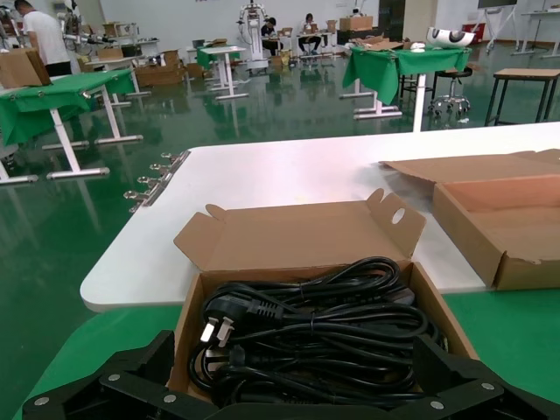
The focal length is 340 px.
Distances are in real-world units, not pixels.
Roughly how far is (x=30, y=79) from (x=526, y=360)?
127.99 inches

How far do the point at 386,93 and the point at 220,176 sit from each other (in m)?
2.15

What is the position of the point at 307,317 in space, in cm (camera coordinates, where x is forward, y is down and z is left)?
(30.9, 9.9, -2.7)

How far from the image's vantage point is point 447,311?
30.1cm

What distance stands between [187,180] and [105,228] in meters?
1.59

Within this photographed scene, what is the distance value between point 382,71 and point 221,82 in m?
3.16

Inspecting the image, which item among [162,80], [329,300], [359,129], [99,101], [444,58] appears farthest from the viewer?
[162,80]

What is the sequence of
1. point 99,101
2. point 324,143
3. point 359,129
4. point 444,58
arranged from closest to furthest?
point 324,143 → point 444,58 → point 359,129 → point 99,101

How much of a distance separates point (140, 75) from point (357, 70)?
12.888 feet

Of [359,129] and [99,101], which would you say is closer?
[359,129]

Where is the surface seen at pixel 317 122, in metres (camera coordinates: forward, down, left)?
(3.587, -0.895, -0.413)

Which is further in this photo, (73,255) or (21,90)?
(21,90)

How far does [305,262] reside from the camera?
1.307 feet

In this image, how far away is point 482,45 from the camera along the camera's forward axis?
550.9cm

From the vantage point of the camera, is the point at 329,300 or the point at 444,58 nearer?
the point at 329,300

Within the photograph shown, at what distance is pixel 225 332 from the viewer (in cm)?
31.0

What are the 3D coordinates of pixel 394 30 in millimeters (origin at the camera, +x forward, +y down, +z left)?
(5281, -2756, -1809)

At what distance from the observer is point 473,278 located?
400 millimetres

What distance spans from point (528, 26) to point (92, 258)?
6443 millimetres

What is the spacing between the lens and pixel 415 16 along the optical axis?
16.147 ft

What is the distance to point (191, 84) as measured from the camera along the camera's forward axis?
587.6 centimetres

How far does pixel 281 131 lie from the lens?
11.027ft

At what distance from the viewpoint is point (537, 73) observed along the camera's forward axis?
7.667ft
